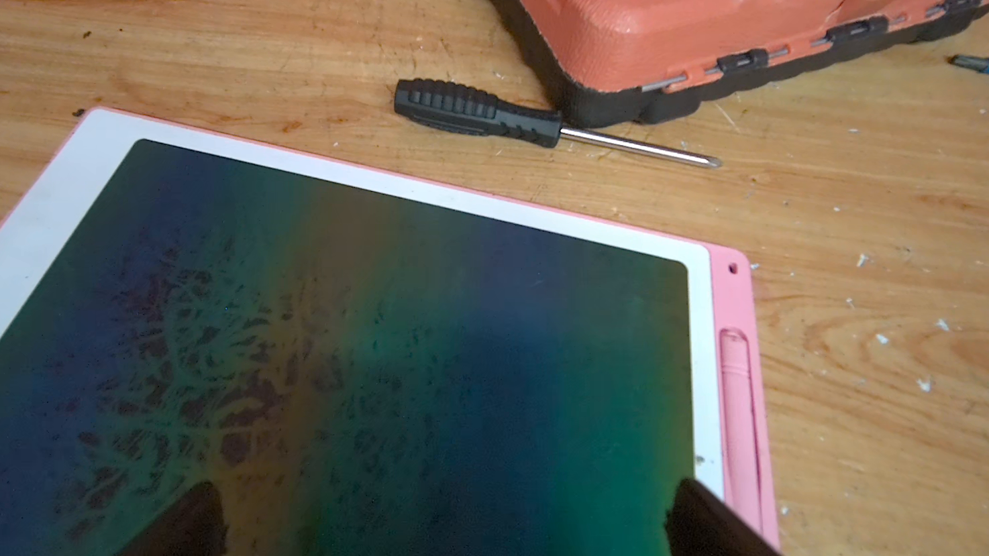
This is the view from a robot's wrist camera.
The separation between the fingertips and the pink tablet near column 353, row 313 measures 7.8 centimetres.
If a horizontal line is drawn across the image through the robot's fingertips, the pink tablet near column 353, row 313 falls above it.
